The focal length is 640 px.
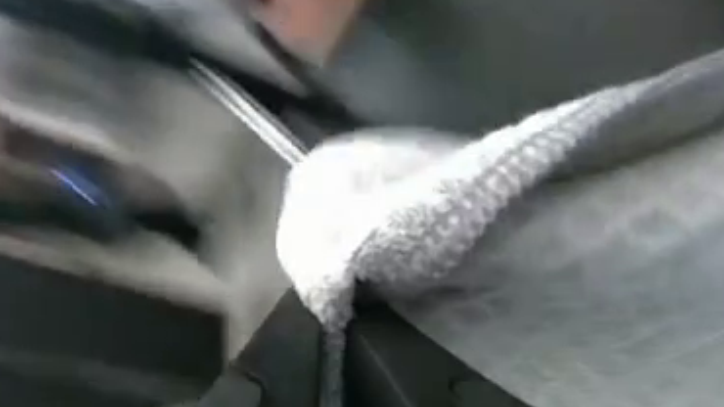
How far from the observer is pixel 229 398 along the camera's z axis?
6.4 centimetres

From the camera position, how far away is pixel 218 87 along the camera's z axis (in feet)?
2.180

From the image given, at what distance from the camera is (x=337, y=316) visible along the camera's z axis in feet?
0.301

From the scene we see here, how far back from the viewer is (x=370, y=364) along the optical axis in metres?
0.080

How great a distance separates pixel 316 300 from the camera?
0.094 m

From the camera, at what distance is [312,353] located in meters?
0.078

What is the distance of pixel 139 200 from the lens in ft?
2.685

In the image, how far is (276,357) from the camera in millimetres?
75

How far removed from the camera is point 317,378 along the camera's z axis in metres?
0.073
